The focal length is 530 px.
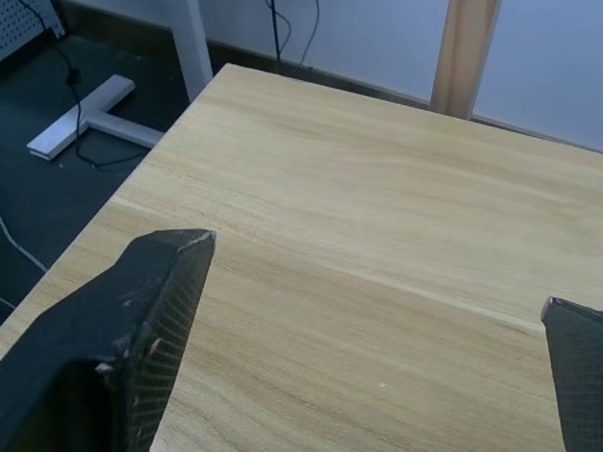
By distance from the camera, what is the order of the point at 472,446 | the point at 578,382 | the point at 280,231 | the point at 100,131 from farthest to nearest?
the point at 100,131
the point at 280,231
the point at 472,446
the point at 578,382

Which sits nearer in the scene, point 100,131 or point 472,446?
point 472,446

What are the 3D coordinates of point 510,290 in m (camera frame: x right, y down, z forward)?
(0.086, 0.026, 0.209)

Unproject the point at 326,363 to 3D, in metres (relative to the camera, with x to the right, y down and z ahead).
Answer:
(0.009, 0.051, 0.195)

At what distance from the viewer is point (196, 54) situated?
902 mm

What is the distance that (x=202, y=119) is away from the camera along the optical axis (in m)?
0.31

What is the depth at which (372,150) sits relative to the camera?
0.907 feet

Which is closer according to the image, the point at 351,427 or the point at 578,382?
the point at 578,382

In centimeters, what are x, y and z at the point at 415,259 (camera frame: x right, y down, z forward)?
(4.9, 1.4, 22.5)

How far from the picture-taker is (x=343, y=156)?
0.897 ft

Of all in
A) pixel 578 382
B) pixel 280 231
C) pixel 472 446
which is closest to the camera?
pixel 578 382

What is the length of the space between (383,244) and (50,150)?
104.0 cm

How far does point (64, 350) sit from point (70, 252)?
20.2 cm

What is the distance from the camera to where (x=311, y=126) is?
292 mm

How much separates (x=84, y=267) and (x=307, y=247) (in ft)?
0.33

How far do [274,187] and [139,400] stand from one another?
200mm

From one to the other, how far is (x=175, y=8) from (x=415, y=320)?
798 mm

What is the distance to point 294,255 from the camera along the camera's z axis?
23.2 cm

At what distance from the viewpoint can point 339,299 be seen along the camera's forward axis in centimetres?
21.5

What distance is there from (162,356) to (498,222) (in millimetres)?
197

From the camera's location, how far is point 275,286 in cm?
22.2

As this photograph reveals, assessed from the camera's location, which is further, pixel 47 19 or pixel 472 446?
pixel 47 19

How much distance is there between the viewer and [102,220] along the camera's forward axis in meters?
0.26
